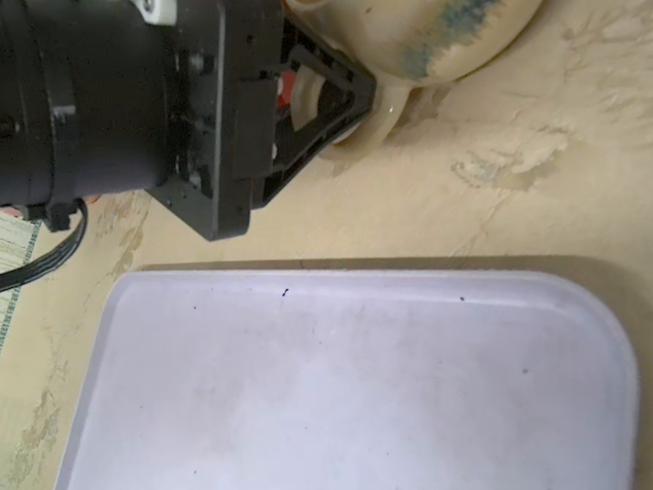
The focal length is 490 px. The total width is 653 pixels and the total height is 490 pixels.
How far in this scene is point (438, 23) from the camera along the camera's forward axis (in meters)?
0.19

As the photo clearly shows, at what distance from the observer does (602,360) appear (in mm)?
172

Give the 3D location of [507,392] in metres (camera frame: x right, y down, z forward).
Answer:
(0.063, 0.050, 0.187)

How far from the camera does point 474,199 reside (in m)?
0.23

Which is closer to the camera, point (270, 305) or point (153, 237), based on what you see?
point (270, 305)

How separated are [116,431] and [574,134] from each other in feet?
1.11

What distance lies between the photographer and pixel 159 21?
0.476ft

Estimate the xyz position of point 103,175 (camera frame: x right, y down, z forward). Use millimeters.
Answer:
(-69, -20, 145)

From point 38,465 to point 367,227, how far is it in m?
0.40

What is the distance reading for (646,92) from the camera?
0.646ft

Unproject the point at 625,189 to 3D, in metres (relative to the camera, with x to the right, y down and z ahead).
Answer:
(0.100, -0.017, 0.190)

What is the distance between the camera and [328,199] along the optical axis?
285 millimetres

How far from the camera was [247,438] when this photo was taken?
26.2 centimetres

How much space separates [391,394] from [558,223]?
3.51 inches

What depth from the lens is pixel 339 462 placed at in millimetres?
221

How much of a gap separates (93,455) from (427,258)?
0.30 m

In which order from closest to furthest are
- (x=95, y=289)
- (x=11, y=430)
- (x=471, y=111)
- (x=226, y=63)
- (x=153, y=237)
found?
1. (x=226, y=63)
2. (x=471, y=111)
3. (x=153, y=237)
4. (x=95, y=289)
5. (x=11, y=430)

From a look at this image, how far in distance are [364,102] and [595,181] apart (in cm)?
9.2

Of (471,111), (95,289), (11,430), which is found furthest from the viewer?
(11,430)

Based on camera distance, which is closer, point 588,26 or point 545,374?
point 545,374

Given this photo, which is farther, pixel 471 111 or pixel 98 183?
pixel 471 111

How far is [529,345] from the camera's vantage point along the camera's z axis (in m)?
0.19

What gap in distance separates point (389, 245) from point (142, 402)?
8.55 inches
